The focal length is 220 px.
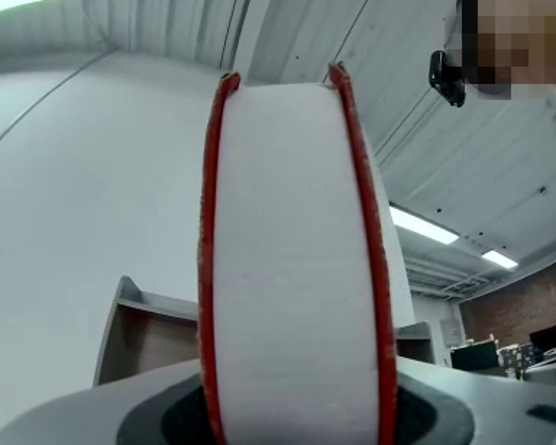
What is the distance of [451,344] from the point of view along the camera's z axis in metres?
3.327

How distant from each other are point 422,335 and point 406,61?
5.391 feet

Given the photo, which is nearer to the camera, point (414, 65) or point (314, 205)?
point (314, 205)

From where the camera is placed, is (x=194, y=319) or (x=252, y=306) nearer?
(x=252, y=306)

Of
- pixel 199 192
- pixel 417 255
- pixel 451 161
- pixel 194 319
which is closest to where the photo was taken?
pixel 194 319

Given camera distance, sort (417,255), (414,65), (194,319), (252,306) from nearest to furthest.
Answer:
1. (252,306)
2. (194,319)
3. (414,65)
4. (417,255)

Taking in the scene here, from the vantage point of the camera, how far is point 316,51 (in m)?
1.249

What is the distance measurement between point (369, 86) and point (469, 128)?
96.7 cm

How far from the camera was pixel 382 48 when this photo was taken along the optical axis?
1.153 meters

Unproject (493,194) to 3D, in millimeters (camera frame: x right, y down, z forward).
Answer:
(2448, -378, 1861)

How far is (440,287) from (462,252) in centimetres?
124.7

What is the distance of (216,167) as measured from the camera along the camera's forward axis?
0.255 ft

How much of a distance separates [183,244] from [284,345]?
644 millimetres

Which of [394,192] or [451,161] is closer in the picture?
[451,161]

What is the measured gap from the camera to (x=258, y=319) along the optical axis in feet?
0.195

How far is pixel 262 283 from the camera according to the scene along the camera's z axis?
6.3 centimetres

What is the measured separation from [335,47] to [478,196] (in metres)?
2.193

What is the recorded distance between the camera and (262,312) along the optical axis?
6.0cm

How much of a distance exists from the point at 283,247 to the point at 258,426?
0.056 metres

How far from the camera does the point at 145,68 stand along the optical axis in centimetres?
114.5

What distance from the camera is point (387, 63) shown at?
121.8cm

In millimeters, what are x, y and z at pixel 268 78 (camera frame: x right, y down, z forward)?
(-78, -1024, 1435)

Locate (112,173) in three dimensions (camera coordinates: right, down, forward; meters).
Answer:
(-0.594, -0.185, 0.690)
